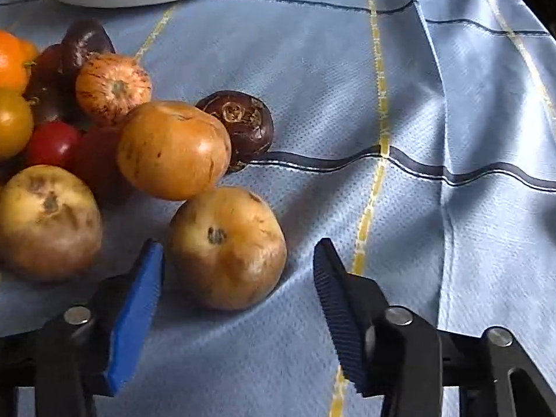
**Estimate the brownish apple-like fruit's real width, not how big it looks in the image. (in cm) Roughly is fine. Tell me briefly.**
The estimated width of the brownish apple-like fruit is 4 cm.

